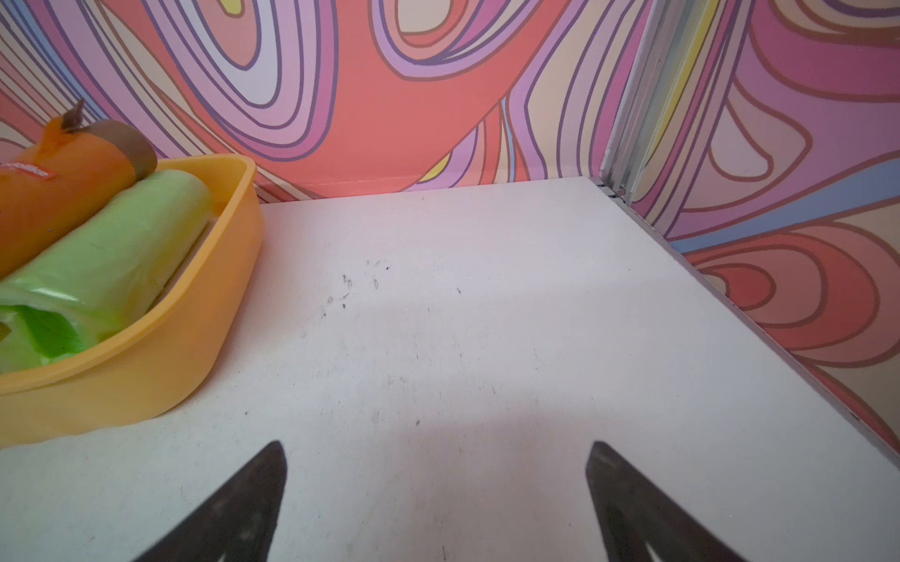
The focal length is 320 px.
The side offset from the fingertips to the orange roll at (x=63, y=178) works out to 8.6in left.
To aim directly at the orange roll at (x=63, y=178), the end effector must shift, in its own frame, up.
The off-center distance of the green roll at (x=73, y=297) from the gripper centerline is 6.8in left.
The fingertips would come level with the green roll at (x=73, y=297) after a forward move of 2.6in.
